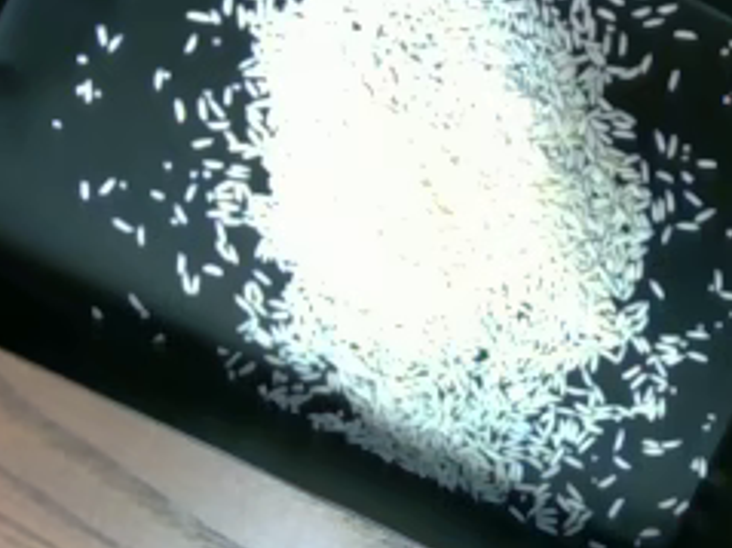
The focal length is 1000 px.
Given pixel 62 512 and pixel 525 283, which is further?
pixel 62 512

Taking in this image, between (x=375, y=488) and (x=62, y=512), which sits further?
(x=62, y=512)

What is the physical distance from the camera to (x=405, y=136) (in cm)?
30.4

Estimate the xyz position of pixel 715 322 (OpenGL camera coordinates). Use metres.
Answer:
(0.106, -0.015, -0.289)

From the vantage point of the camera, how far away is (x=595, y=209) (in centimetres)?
29.5

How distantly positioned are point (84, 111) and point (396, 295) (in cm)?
10.6

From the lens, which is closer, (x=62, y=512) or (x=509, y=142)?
(x=509, y=142)

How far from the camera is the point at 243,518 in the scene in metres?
0.313

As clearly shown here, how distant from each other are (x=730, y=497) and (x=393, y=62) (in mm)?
164

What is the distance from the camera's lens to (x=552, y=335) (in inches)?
11.67

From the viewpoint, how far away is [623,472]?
0.293m

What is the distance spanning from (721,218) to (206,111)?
15.7cm

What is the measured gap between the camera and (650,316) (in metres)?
0.292

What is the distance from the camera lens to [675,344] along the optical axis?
0.955ft

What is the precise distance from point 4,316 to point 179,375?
0.171ft

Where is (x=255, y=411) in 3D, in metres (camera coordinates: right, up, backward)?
(-0.031, -0.041, -0.309)

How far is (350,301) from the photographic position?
12.03 inches

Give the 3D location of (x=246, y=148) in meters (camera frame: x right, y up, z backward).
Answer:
(-0.033, 0.037, -0.311)

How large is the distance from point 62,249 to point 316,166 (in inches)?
3.08

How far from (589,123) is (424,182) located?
5.3cm

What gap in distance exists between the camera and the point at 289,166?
0.309 m
